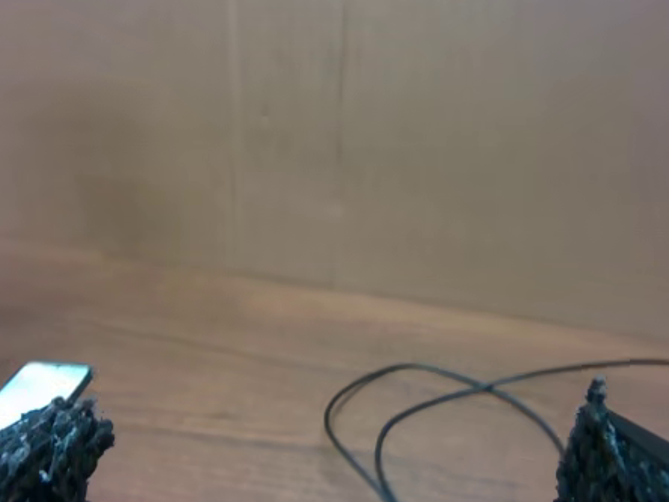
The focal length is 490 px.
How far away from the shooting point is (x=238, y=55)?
597 mm

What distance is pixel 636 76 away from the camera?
492 millimetres

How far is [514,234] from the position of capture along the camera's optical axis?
0.60 meters

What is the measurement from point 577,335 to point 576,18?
1.195 feet

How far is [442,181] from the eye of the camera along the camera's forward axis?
59.5cm

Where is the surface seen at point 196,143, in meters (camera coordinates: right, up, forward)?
(-0.186, 0.145, 0.661)

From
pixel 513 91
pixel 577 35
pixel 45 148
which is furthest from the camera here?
pixel 45 148

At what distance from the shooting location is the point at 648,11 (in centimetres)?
46.6

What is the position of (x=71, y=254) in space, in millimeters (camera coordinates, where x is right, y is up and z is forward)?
(-413, -5, 766)

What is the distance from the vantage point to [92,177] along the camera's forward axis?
72.9 cm

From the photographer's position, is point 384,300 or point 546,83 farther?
point 384,300

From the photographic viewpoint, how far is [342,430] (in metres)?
0.47

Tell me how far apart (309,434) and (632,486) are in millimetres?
413

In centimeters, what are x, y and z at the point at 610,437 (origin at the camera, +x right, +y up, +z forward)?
(4.6, -3.1, 8.1)

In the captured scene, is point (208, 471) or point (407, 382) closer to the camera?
point (208, 471)

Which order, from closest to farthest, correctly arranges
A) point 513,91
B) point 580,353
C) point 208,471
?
point 208,471 → point 513,91 → point 580,353

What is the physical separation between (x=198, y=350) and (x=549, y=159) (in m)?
0.46

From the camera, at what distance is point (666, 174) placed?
1.720 ft

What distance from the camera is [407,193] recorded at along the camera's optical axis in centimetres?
61.3

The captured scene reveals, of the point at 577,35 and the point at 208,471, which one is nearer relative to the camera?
the point at 208,471

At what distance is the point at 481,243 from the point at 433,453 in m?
0.28

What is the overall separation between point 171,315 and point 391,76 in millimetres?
400

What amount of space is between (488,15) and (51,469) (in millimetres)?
550
